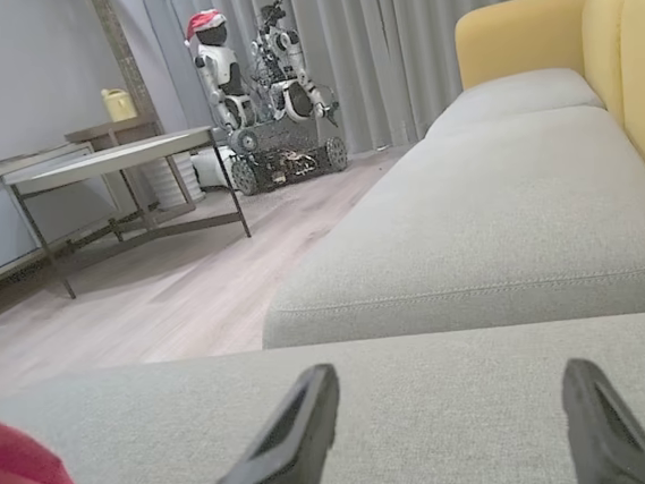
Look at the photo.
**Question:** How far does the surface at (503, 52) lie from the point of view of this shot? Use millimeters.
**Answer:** 2786

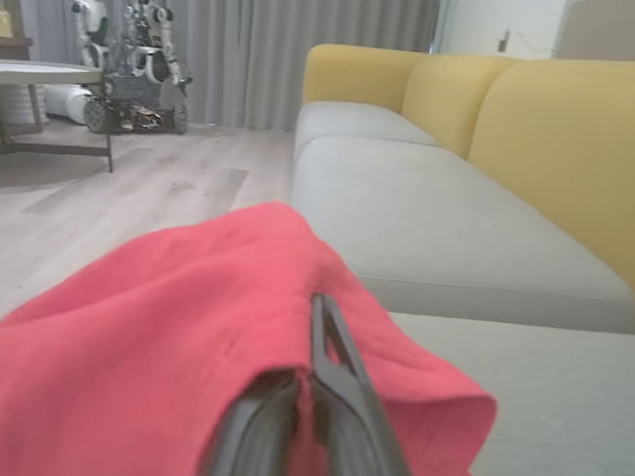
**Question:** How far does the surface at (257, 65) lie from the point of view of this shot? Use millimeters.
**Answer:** 3656

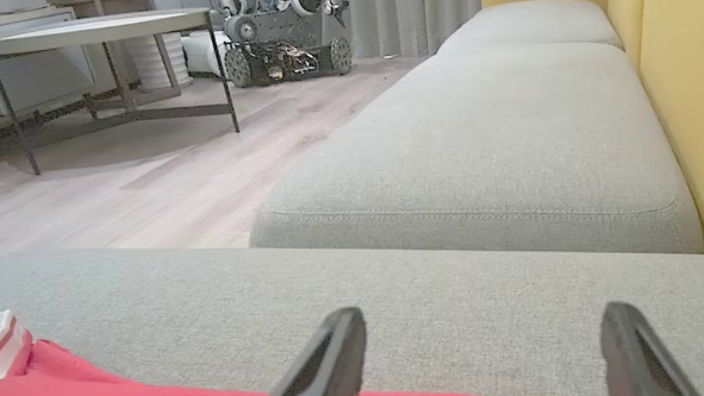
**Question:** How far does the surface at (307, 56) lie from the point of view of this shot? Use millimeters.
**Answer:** 3570

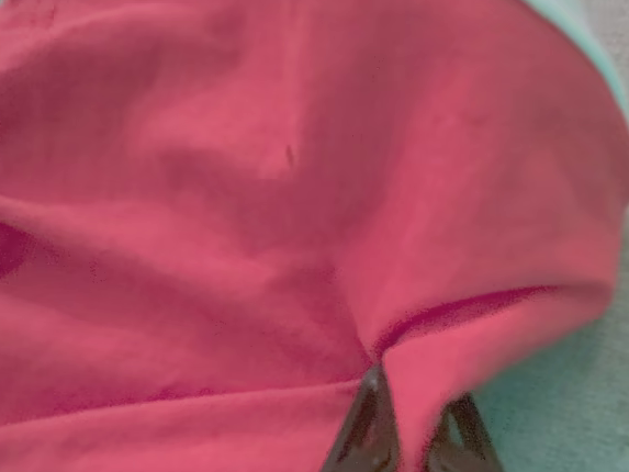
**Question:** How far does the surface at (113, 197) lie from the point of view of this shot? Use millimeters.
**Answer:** 118

